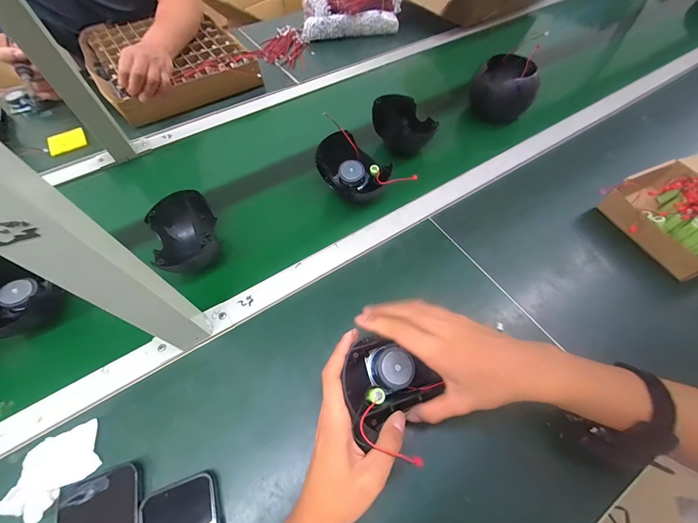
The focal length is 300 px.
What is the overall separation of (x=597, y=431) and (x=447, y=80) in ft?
3.258

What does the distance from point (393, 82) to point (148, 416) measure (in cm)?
114.2

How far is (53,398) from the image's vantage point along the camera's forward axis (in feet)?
1.238

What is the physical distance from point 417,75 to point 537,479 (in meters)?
1.086

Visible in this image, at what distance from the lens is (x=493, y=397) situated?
0.915 ft

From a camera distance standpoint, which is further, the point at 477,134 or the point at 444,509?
the point at 477,134

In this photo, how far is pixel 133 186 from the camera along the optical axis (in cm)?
66.5

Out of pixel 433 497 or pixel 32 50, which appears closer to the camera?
pixel 433 497

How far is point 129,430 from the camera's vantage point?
354mm

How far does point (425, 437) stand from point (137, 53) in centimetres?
81.8

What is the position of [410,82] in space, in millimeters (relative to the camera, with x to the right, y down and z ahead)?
(210, -608, 1023)

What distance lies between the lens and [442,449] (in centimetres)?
33.8

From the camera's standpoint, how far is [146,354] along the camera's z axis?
400 millimetres

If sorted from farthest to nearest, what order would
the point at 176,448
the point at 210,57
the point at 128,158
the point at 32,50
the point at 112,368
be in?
the point at 210,57 > the point at 128,158 > the point at 32,50 > the point at 112,368 > the point at 176,448

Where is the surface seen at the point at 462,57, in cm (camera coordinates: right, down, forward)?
(34.9, -62.6, 92.2)

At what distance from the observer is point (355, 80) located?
1081 millimetres

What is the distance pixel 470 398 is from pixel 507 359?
0.167 ft

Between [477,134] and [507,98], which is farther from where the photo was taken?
[477,134]

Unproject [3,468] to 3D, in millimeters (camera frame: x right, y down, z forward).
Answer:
(-384, 230, 335)

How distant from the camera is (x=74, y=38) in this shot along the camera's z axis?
0.799 metres

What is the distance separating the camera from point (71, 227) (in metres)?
0.213

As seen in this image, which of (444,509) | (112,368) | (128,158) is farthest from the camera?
(128,158)

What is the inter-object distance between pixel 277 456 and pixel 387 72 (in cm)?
114.3
